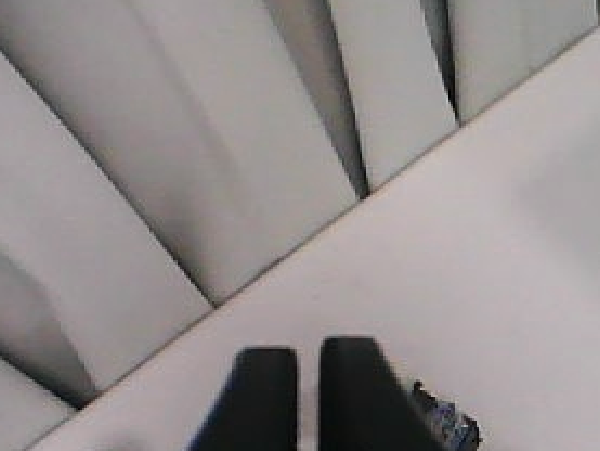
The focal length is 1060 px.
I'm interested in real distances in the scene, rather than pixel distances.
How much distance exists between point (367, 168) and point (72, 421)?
0.241 meters

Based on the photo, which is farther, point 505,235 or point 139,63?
point 505,235

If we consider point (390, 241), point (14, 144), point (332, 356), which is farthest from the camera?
point (390, 241)

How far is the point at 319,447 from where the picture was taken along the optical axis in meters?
0.112

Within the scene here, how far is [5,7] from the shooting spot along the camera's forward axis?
0.481 m

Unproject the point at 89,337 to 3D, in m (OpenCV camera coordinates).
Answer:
(-0.121, 0.064, 0.627)

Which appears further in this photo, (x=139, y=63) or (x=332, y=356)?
(x=139, y=63)

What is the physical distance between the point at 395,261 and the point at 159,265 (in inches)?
5.86

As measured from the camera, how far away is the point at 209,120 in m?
0.546

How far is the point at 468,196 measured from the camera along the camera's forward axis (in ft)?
2.232

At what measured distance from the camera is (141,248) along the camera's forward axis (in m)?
0.601

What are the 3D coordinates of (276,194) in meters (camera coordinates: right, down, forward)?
(-0.014, -0.019, 0.634)

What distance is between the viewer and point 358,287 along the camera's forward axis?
66.7cm

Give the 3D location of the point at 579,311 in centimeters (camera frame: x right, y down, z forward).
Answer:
(16.2, 4.9, 61.7)

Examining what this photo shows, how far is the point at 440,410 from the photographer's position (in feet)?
1.890

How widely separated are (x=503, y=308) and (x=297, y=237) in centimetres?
13.9

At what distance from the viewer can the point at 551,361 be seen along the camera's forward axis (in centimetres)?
60.6

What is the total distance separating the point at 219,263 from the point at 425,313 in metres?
0.132

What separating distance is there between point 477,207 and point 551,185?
0.158 ft

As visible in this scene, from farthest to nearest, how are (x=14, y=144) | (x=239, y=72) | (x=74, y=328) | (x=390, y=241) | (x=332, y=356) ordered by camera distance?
(x=390, y=241) → (x=74, y=328) → (x=239, y=72) → (x=14, y=144) → (x=332, y=356)

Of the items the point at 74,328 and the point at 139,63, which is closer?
the point at 139,63

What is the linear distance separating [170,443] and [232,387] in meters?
0.561

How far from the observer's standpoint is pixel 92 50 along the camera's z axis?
0.505 m
